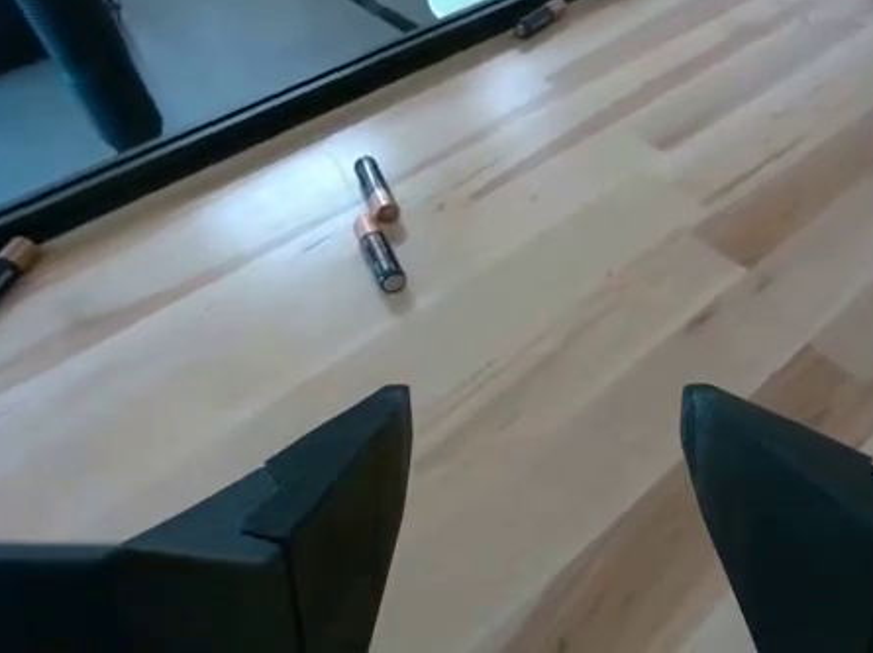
(1) Moving from the copper-tipped battery at pixel (16, 257) to the coppery battery at pixel (379, 199), does the horizontal pixel coordinate increase?
Solution: yes
(2) To place a caption next to the coppery battery at pixel (379, 199) outside the gap between the coppery battery at pixel (379, 199) and the gripper, should it sit to the left or right of the coppery battery at pixel (379, 199)?
Solution: left
